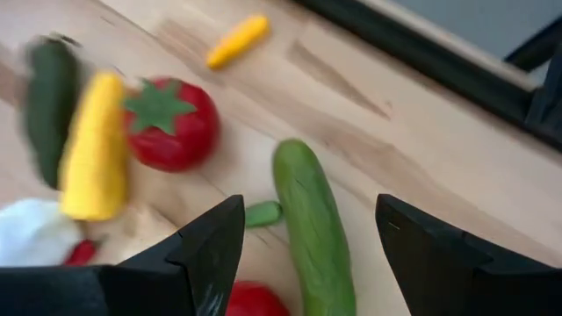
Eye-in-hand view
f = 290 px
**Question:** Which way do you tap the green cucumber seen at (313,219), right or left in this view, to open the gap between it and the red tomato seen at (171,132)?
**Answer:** right

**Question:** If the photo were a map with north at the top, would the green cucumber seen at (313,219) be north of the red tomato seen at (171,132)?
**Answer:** no

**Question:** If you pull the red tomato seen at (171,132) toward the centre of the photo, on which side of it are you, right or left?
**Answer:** right

